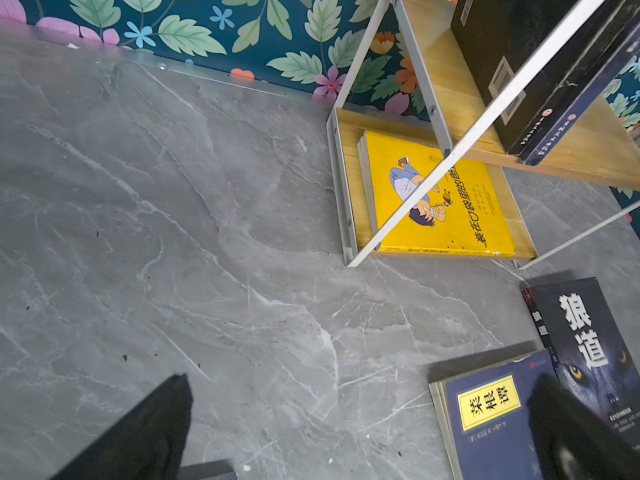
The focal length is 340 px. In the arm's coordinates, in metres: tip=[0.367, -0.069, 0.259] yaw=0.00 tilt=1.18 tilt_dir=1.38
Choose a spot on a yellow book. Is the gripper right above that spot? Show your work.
Yellow book: pixel (455, 223)
Spot straight below the gripper: (227, 462)
Gap right in the picture ≈ 0.218 m
Gap up in the picture ≈ 0.230 m
Picture right, in the arm's axes = (cos(yaw), sin(yaw)) = (cos(0.00), sin(0.00)) = (1.000, 0.000)
Picture up, in the arm's axes = (-sin(yaw), cos(yaw)) = (0.000, 1.000)
Move = gap right × picture right + gap up × picture up = 0.218 × (1.000, 0.000) + 0.230 × (0.000, 1.000) = (0.218, 0.230) m
New position = tip + move = (0.367, -0.069) + (0.218, 0.230) = (0.585, 0.161) m
Distance to move = √(0.218² + 0.230²) = 0.317 m
Lined up (within 0.02 m)? 0.317 ≥ 0.02, so no
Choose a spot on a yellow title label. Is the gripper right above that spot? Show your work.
Yellow title label: pixel (490, 401)
Spot straight below the gripper: (227, 462)
Gap right in the picture ≈ 0.258 m
Gap up in the picture ≈ 0.051 m
Picture right, in the arm's axes = (cos(yaw), sin(yaw)) = (cos(0.00), sin(0.00)) = (1.000, 0.000)
Picture up, in the arm's axes = (-sin(yaw), cos(yaw)) = (0.000, 1.000)
Move = gap right × picture right + gap up × picture up = 0.258 × (1.000, 0.000) + 0.051 × (0.000, 1.000) = (0.258, 0.051) m
New position = tip + move = (0.367, -0.069) + (0.258, 0.051) = (0.625, -0.018) m
Distance to move = √(0.258² + 0.051²) = 0.263 m
Lined up (within 0.02 m)? 0.263 ≥ 0.02, so no
